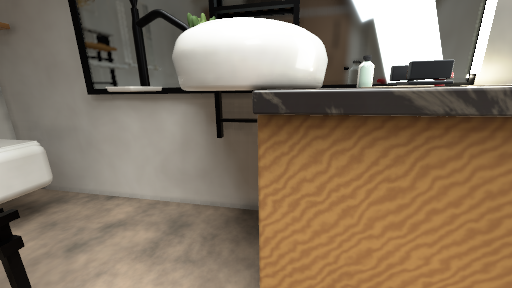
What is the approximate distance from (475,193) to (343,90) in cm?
43.1

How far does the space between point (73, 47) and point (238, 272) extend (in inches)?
71.67

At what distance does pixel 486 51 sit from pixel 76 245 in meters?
2.39

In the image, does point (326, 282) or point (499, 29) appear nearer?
point (326, 282)

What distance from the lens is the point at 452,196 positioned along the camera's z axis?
0.54m

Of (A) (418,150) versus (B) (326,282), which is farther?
(B) (326,282)

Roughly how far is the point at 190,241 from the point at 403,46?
1.55 meters

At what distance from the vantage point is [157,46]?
4.317 feet

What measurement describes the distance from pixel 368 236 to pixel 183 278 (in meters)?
0.83

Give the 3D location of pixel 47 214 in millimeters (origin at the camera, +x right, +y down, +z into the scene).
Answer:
(-1483, 502, 1497)

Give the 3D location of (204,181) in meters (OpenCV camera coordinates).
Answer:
(-0.377, 0.274, 1.539)

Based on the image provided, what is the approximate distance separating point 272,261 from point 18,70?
7.553 feet

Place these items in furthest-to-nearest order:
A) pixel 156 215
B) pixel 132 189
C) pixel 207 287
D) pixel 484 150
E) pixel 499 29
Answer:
1. pixel 132 189
2. pixel 156 215
3. pixel 499 29
4. pixel 207 287
5. pixel 484 150

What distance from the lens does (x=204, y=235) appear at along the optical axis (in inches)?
49.51

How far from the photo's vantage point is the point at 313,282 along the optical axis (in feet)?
2.26

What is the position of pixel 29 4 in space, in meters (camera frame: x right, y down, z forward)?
(-1.570, -0.967, 1.459)

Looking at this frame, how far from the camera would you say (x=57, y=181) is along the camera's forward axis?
1.83 meters

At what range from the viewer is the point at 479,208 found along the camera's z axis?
0.53 metres

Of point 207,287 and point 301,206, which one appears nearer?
point 301,206

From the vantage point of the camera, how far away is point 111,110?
154.4cm

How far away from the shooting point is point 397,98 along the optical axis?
45.4 cm

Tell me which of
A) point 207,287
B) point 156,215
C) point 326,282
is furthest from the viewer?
point 156,215

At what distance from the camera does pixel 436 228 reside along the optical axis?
1.857 feet
